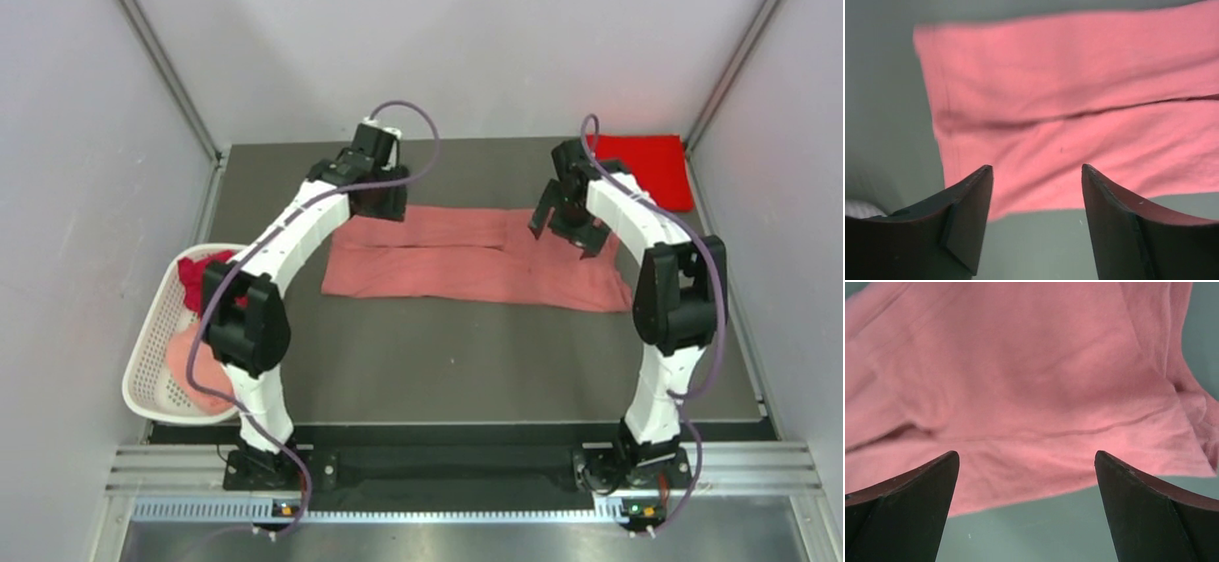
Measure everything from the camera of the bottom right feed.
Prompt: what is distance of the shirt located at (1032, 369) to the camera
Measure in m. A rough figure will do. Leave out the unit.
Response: 0.18

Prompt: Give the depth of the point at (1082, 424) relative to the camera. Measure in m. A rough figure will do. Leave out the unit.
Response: 0.19

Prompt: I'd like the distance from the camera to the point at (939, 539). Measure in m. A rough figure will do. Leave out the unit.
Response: 0.12

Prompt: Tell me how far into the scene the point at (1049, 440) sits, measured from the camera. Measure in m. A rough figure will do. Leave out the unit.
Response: 0.21

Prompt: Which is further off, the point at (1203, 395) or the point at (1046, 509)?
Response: point at (1046, 509)

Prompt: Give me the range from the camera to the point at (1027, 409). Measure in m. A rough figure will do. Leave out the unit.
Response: 0.20

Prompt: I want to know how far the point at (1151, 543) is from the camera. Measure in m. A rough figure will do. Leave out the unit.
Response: 0.08

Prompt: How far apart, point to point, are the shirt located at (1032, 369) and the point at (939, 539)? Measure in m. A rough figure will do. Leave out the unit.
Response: 0.13

